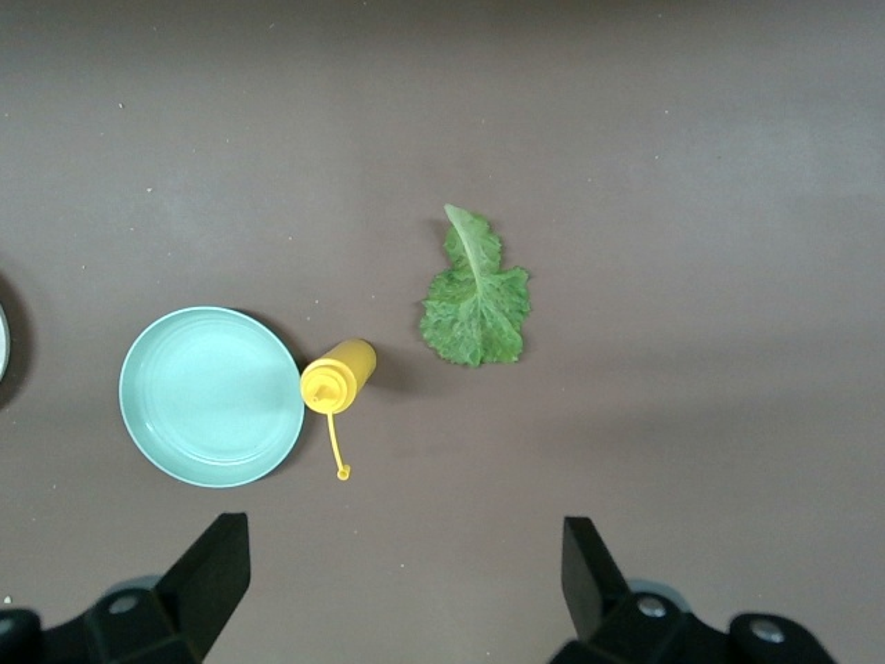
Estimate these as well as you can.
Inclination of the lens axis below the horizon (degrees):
82°
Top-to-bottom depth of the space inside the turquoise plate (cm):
1.8 centimeters
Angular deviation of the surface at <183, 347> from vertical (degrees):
83°
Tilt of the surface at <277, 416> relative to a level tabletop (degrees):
16°
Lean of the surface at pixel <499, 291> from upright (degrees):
67°
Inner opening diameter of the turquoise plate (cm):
18.5 centimeters
